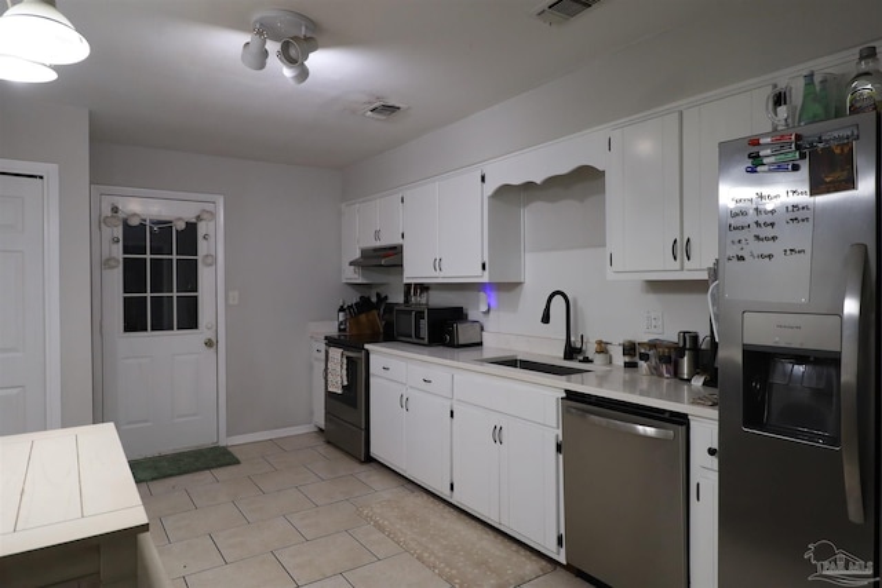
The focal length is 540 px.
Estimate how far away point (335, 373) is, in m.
4.359
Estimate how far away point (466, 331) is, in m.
3.834
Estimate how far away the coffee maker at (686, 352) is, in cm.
243.2
